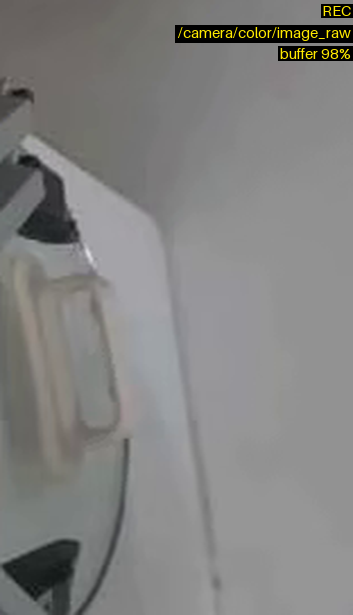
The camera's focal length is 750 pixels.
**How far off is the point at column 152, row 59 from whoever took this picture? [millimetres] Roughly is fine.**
728 millimeters

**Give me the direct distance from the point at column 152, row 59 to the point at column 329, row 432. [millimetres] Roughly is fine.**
389 millimeters

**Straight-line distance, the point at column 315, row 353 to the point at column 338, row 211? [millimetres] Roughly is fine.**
126 millimeters

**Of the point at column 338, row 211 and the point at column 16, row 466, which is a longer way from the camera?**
The point at column 338, row 211

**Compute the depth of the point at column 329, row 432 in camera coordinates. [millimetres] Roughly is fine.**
622 millimeters

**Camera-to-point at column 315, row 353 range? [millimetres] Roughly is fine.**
635 millimeters

